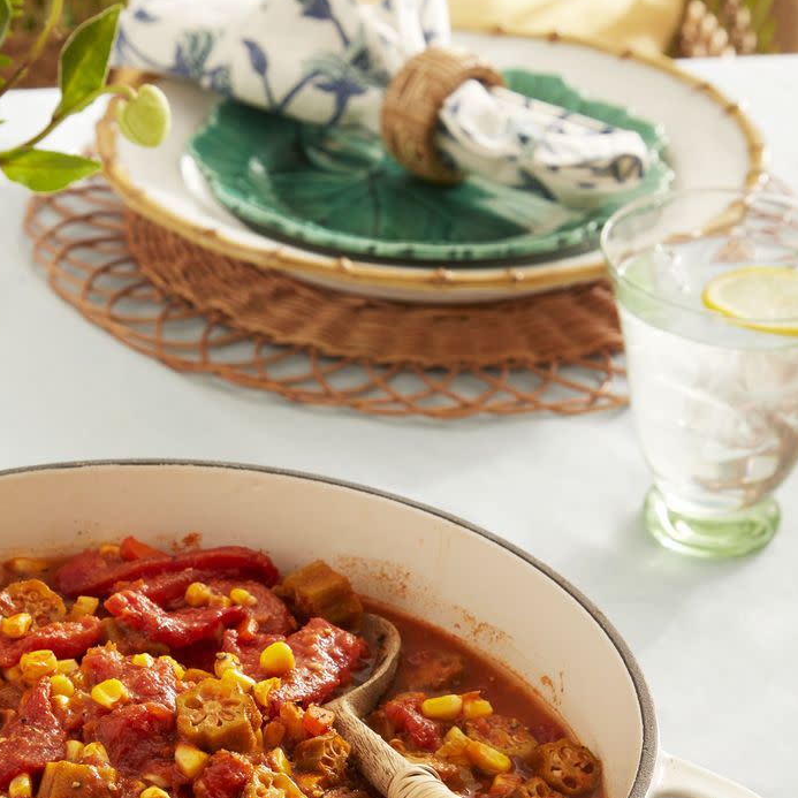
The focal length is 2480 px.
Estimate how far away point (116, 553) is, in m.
0.84
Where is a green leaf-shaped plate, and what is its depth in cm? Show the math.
Position in the image: (388, 196)
Edge pixels: (203, 173), (663, 185)
Size in pixels = √((663 - 203)² + (185 - 173)²) = 460 px
Physical size ≈ 20.0 cm
Depth = focal length × physical size / size in pixels = 2480 × 20.0 / 460 = 107.8 cm
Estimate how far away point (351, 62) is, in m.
1.09
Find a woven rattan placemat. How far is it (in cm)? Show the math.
Position in the image: (320, 325)
Edge pixels: (37, 260), (624, 385)
Size in pixels = √((624 - 37)² + (385 - 260)²) = 600 px
Physical size ≈ 25.0 cm
Depth = focal length × physical size / size in pixels = 2480 × 25.0 / 600 = 103.3 cm
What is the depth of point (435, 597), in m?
0.82
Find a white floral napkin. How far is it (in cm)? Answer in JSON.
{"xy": [358, 67], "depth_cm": 109.2}
